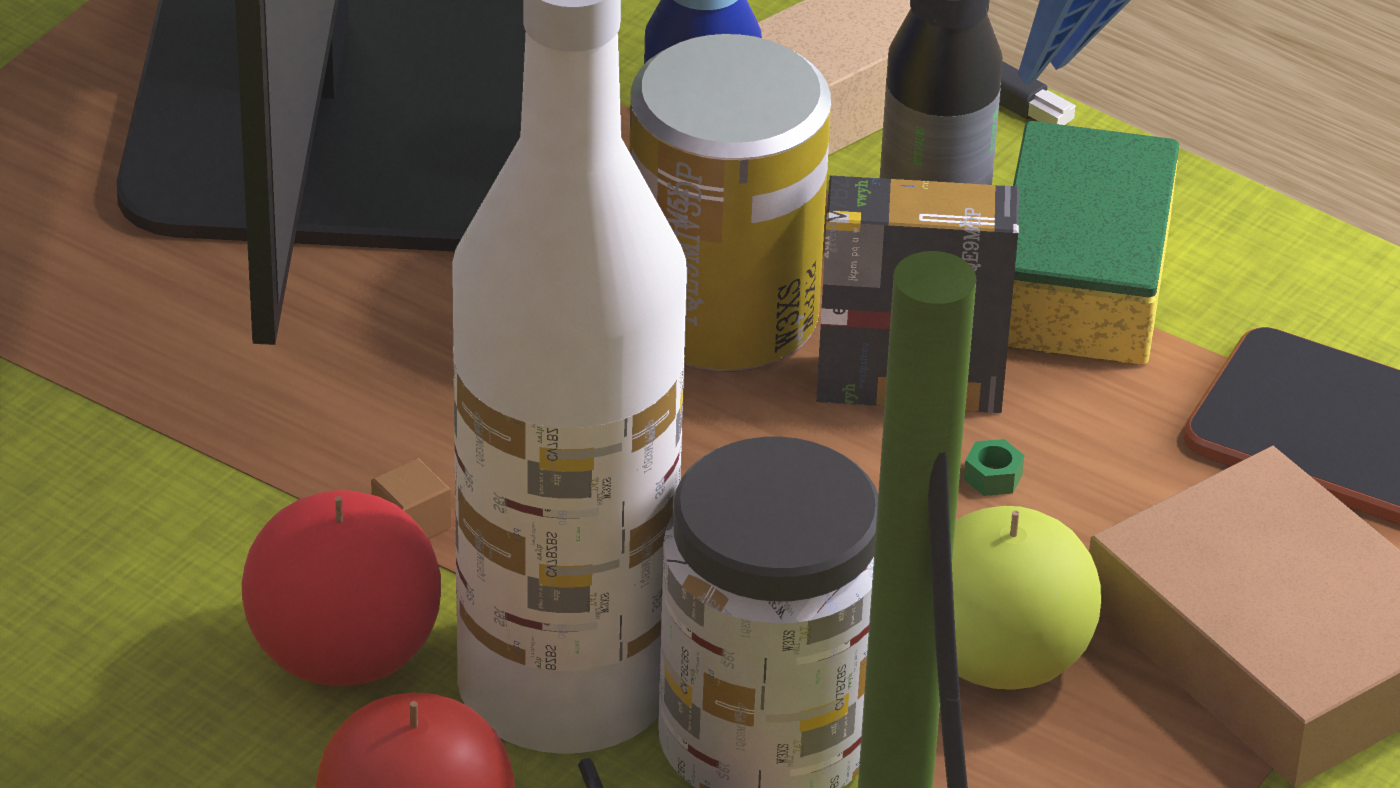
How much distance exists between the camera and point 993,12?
2990 millimetres

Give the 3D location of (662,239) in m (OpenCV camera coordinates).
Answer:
(-0.012, -0.050, 1.461)

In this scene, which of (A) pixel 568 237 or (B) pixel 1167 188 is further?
(B) pixel 1167 188

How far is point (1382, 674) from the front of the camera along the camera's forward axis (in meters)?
1.563

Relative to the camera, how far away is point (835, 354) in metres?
1.695

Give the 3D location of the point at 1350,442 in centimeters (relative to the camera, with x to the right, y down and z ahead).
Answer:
(24.2, 1.8, 169.0)

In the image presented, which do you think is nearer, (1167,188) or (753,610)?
(753,610)

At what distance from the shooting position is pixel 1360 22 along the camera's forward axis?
9.817 ft

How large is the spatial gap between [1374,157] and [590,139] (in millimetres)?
1532

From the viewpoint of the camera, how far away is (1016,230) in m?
1.652

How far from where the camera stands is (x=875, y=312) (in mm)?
1681

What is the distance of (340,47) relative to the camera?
184.4 centimetres

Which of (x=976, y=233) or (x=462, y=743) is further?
(x=976, y=233)

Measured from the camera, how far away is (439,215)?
1775mm

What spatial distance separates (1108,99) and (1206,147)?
76 millimetres

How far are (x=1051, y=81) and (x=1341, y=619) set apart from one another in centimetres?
138.0

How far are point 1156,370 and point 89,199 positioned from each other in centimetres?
42.4
